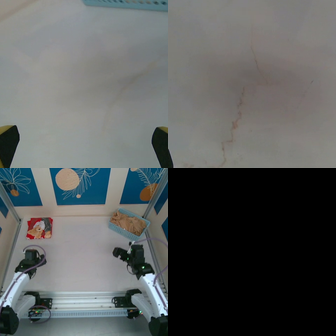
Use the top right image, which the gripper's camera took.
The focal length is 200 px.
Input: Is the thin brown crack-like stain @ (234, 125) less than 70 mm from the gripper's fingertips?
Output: No.
